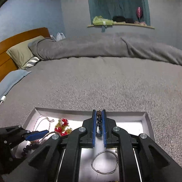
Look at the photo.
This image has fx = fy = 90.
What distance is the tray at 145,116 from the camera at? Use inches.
Approximately 5.3 inches.

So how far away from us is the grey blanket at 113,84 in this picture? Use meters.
Approximately 0.289 meters.

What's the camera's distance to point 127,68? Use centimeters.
Approximately 36.8 centimeters.

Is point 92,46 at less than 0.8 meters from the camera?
Yes.

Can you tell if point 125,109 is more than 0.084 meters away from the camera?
Yes.

